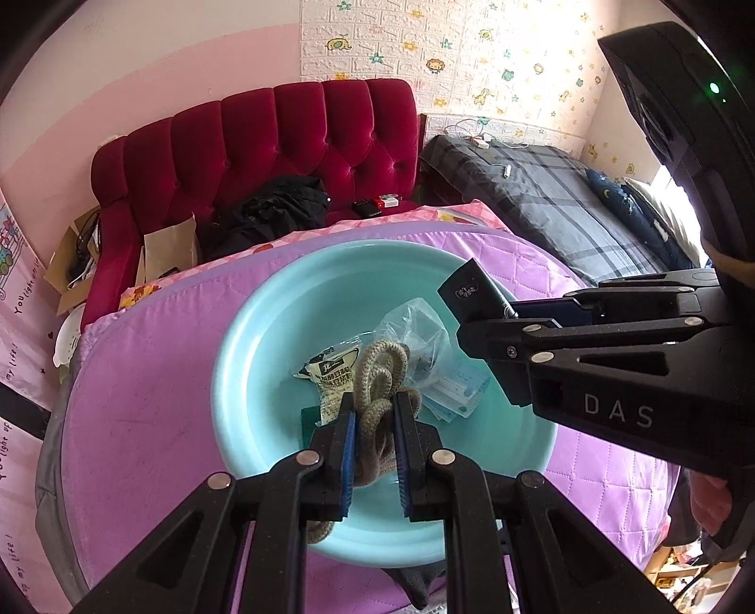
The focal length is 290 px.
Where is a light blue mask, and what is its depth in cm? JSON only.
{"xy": [460, 392], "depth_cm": 25.3}
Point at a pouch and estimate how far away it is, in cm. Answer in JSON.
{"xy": [470, 291], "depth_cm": 13.3}
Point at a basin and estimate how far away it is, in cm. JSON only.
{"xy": [264, 331], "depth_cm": 23.8}
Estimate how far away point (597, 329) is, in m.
0.07
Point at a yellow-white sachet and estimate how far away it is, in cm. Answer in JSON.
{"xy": [331, 378], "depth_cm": 26.3}
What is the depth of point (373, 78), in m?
0.84
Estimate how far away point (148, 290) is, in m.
0.38
